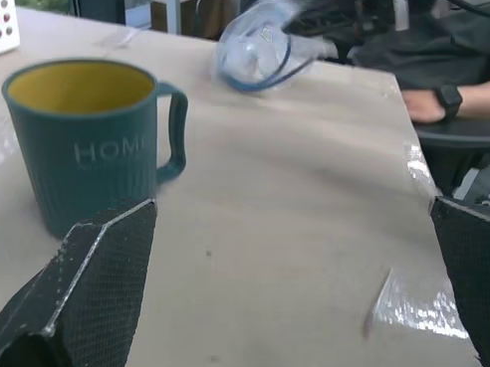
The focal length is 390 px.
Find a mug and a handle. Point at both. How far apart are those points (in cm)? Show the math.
Mug: pixel (72, 158), depth ≈ 20.6 cm
Handle: pixel (171, 170), depth ≈ 28.7 cm
Difference across the image ≈ 3.5 cm
Depth difference = 28.7 - 20.6 = 8.1 cm
Straight-line distance = √(difference across the image² + depth difference²) = √(3.5² + 8.1²) = 8.8 cm
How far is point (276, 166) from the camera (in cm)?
33.8
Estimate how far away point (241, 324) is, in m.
0.205
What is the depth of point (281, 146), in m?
0.370
